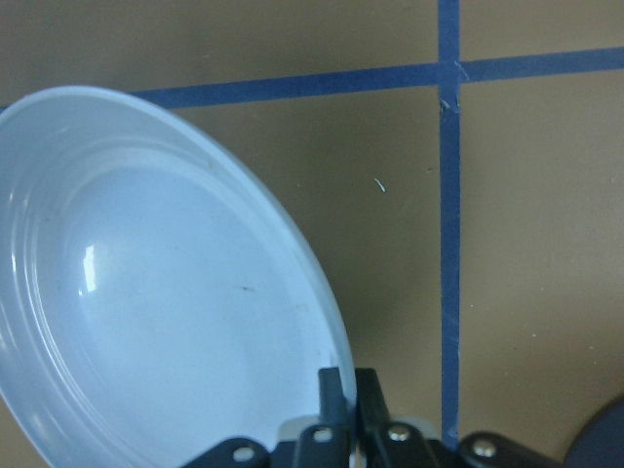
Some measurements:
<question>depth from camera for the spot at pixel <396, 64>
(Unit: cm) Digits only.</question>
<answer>21.8</answer>
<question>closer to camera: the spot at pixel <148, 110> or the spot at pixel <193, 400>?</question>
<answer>spot at pixel <148, 110></answer>
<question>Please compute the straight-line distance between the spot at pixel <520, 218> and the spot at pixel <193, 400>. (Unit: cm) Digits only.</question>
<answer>18.3</answer>
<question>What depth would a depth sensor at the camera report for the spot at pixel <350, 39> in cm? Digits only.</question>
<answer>21.6</answer>
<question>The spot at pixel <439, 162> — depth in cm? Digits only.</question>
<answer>22.9</answer>
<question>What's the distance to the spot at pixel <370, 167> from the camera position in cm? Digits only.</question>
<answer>23.1</answer>
